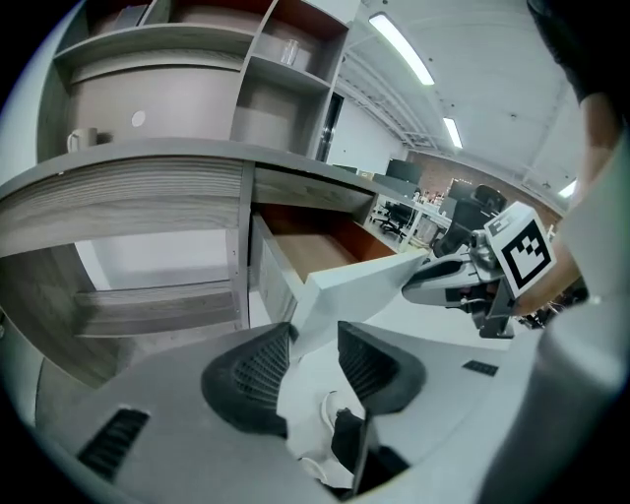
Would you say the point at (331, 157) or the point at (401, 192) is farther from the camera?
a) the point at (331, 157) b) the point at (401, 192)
a) the point at (331, 157)
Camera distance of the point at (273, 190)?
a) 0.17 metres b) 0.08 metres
a) 0.17 metres
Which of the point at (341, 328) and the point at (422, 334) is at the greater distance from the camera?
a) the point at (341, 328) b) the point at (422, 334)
b) the point at (422, 334)
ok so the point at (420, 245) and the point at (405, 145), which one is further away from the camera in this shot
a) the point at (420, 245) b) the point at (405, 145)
b) the point at (405, 145)
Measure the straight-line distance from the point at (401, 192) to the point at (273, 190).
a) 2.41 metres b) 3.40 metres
a) 2.41 metres
